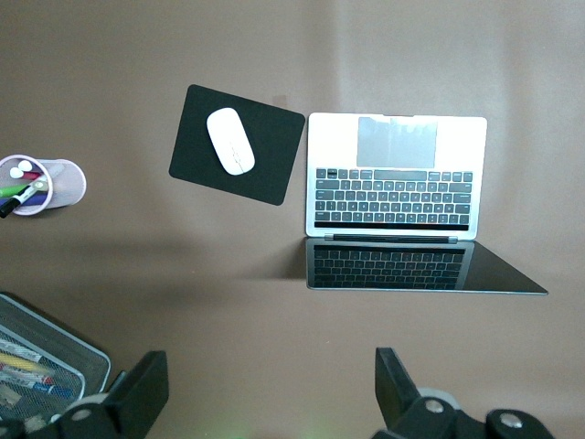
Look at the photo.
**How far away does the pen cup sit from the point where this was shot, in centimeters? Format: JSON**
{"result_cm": 58.8}

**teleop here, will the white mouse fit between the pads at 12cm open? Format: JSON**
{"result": true}

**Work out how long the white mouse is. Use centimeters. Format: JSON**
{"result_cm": 11.2}

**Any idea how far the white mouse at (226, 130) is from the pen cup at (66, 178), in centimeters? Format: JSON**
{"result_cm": 28.0}

